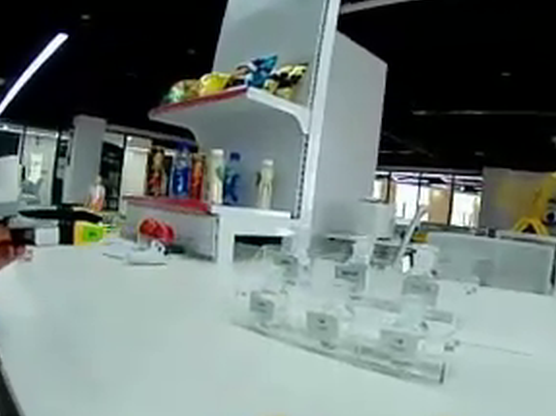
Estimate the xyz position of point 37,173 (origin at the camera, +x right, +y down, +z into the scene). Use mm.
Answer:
(-4198, -628, 6168)

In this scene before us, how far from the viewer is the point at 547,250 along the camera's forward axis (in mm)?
1057

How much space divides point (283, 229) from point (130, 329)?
88.8cm

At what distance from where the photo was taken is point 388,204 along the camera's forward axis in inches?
117.34

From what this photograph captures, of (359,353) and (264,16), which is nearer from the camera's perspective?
(359,353)

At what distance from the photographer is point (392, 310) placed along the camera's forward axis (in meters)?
0.491

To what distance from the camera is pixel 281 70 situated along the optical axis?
1.414m

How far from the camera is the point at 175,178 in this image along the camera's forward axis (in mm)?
1428

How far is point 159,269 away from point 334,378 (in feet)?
2.170

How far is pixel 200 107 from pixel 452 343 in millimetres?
1236

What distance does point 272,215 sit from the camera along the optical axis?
4.391ft

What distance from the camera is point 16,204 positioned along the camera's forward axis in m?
0.417

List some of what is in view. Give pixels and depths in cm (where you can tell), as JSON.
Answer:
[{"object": "white display shelf", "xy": [264, 130], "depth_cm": 151.7}, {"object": "clear acrylic reagent rack", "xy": [347, 324]}]

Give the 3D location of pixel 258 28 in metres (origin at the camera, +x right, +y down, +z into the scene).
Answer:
(-0.115, -0.798, 1.703)

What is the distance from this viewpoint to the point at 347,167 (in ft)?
11.813

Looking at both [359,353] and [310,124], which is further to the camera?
[310,124]

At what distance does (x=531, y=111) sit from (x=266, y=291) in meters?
5.150

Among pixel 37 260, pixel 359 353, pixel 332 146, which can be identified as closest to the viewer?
pixel 359 353
